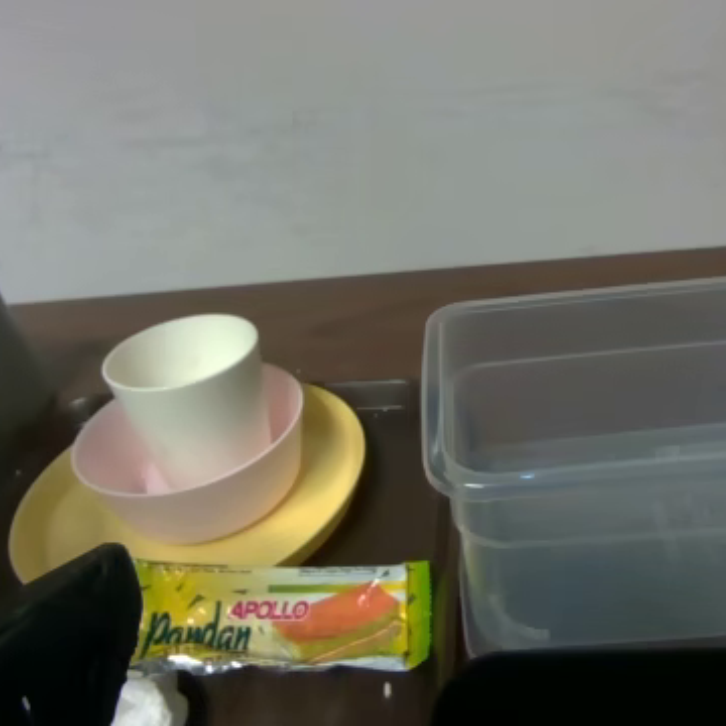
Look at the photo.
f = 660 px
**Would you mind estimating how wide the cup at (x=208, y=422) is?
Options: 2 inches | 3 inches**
3 inches

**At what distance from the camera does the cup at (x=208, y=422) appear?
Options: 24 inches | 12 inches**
12 inches

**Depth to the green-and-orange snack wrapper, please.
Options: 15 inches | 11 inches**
11 inches

